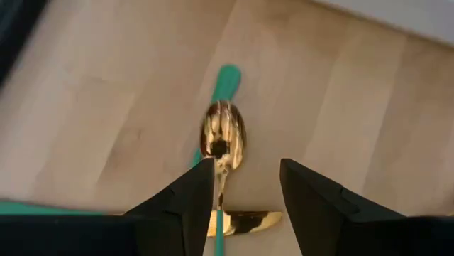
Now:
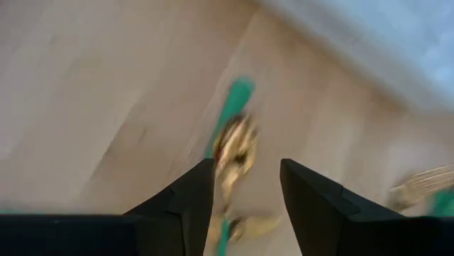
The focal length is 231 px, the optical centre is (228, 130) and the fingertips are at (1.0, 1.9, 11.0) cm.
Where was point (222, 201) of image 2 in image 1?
[217, 194]
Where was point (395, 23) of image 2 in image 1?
out of view
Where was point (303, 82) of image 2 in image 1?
[306, 54]
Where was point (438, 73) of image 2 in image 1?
out of view
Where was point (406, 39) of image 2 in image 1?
out of view
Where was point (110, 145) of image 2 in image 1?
[112, 148]
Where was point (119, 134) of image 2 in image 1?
[119, 138]
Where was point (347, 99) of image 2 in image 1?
[371, 60]
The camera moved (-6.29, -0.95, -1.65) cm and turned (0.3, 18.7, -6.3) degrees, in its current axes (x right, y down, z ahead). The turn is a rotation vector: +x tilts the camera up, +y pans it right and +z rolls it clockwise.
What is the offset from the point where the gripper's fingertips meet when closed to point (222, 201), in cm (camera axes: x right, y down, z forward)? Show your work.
In image 1: (217, 194)
Lens distortion: small
With the camera's turn undone = (217, 194) rotated by (-0.3, -18.7, 6.3) degrees = (130, 194)
Parallax in x = 130 - 222 = -92 px
Pixels from centre = 130 - 228 = -98 px
Depth = (focal length × move right - pixels from centre × move ahead) / parallax = (231 × (-6.29) - (-98) × (-1.65)) / (-92) = (-1452.99 - 161.7) / (-92) = -1614.69 / (-92) = 17.6 cm
Right of the camera = (x - centre x) × depth / focal length = (222 - 228) × 17.6 / 231 = -0.5 cm
Down from the camera = (y - centre y) × depth / focal length = (201 - 130) × 17.6 / 231 = 5.4 cm
Offset = (right, down, depth) - fingertips = (-0.5, 5.4, 17.6) - (1.0, 1.9, 11.0) = (-1.5, 3.5, 6.6) cm
Between the fingers? no
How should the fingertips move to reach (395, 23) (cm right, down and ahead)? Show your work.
In image 1: out of view, so can't triangulate
Depth ≈ 19.4 cm
Right of the camera ≈ 14.2 cm
Down from the camera ≈ -9.1 cm
Offset = (right, down, depth) - fingertips = (14.2, -9.1, 19.4) - (1.0, 1.9, 11.0) = (13.2, -11.0, 8.4) cm
Between the fingers? no
